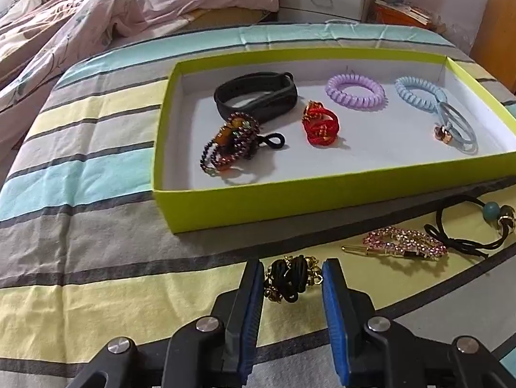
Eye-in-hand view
the black wristband located at (280, 100), width
Use millimetres. A rough figure will do.
60 mm

Figure out whether the striped cloth located at (82, 263) or the black wristband located at (280, 100) is nearer the camera.
the striped cloth

